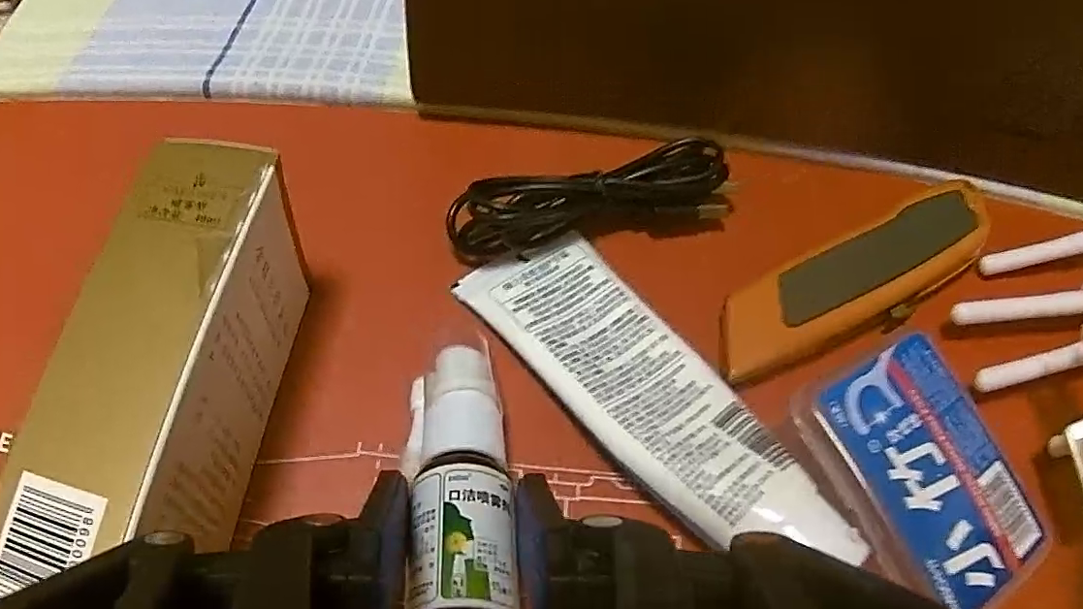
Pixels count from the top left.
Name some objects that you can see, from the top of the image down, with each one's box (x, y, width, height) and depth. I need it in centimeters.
- black cable: [447, 138, 282, 127], 22.0 cm
- orange utility knife: [722, 181, 267, 202], 20.2 cm
- white tube: [453, 238, 417, 326], 19.0 cm

